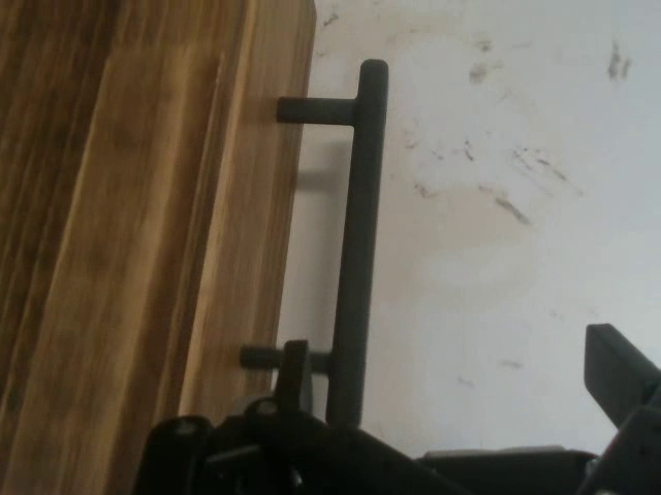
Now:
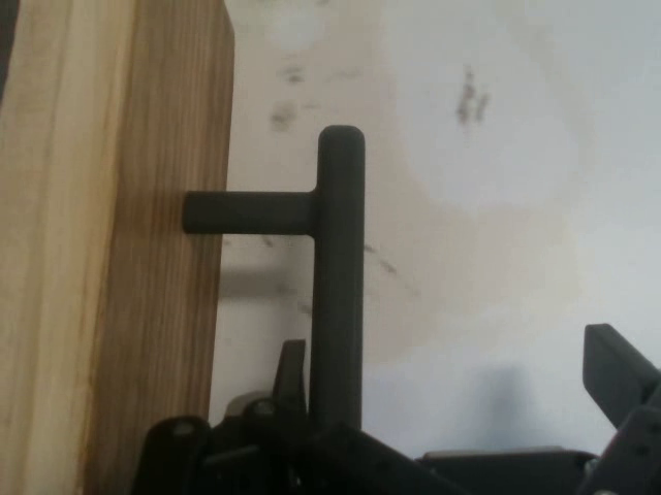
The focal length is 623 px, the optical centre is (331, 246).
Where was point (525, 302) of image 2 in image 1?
out of view
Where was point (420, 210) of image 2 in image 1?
[582, 138]
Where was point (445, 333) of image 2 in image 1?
[602, 220]
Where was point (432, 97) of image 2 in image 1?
[588, 61]
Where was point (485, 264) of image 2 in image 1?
[632, 174]
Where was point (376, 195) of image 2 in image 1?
[548, 127]
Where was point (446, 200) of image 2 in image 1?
[601, 131]
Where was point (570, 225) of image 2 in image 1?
out of view
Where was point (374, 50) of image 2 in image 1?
[544, 29]
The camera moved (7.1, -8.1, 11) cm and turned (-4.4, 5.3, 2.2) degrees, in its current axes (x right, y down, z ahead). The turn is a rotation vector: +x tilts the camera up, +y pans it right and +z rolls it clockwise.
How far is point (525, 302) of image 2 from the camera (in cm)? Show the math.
Match in image 1: out of view, so can't triangulate
Depth by eye ≈ 24.7 cm
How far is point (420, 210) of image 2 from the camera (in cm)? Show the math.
Match in image 1: (582, 138)
Lens distortion: small
With the camera's turn undone = (582, 138) rotated by (4.4, -5.3, -2.2) degrees = (516, 84)
Disparity in y = 84 − 210 = -126 px
Pixels from centre = 84 − 246 = -162 px
Depth = (focal length × move down − pixels from centre × move ahead) ÷ disparity = (623 × (-8.1) − (-162) × 11) ÷ (-126) = (-5046.3 − (-1782)) ÷ (-126) = -3264.3 ÷ (-126) = 25.9 cm
